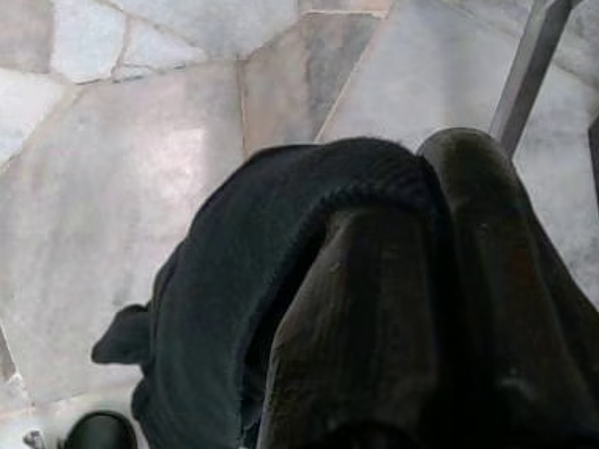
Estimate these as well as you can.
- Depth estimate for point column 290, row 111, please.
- About 70.9 cm.
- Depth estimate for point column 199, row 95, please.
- About 69.9 cm.
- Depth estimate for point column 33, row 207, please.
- About 65.6 cm.
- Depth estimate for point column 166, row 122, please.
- About 68.9 cm.
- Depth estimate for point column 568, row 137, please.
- About 75.3 cm.
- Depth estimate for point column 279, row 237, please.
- About 8.7 cm.
